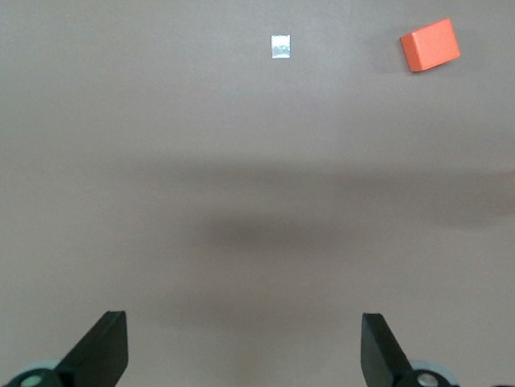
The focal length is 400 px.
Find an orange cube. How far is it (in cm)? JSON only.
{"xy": [430, 45], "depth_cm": 49.1}
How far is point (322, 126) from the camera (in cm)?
56.1
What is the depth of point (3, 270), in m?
0.619
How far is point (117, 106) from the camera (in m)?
0.563
